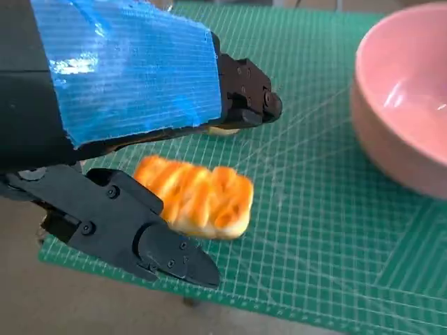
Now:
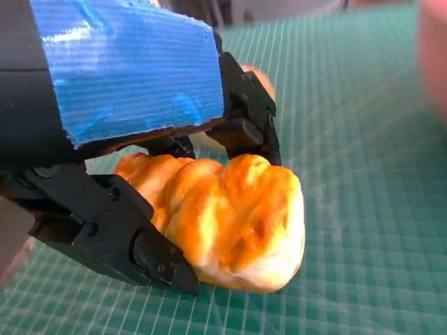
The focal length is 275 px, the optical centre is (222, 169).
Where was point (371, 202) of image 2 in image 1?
[304, 185]
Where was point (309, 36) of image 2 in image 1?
[288, 36]
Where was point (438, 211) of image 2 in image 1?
[339, 195]
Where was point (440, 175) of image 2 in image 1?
[347, 172]
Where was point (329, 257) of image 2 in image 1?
[272, 216]
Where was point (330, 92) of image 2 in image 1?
[294, 96]
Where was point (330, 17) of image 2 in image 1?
[309, 18]
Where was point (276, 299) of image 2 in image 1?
[239, 237]
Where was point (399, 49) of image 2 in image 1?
[352, 66]
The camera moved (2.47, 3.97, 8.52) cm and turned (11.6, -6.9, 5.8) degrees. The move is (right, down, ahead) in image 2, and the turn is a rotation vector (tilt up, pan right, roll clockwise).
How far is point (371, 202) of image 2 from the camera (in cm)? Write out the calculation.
Match in image 1: (304, 185)
Lens distortion: small
With the camera's turn undone = (304, 185) rotated by (-11.6, 6.9, -5.8) degrees = (349, 233)
Parallax in y = 233 - 202 = 31 px
Pixels from centre = 233 - 169 = 64 px
Depth = (focal length * move down - pixels from centre * move ahead) / parallax = (275 * 3.97 - 64 * 8.52) / 31 = (1091.75 - 545.28) / 31 = 546.47 / 31 = 17.6 cm
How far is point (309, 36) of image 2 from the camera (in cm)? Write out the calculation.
Match in image 1: (288, 36)
Lens distortion: small
With the camera's turn undone = (288, 36) rotated by (-11.6, 6.9, -5.8) degrees = (307, 89)
Parallax in y = 89 - 36 = 53 px
Pixels from centre = 89 - 169 = -80 px
Depth = (focal length * move down - pixels from centre * move ahead) / parallax = (275 * 3.97 - (-80) * 8.52) / 53 = (1091.75 - (-681.6)) / 53 = 1773.35 / 53 = 33.5 cm
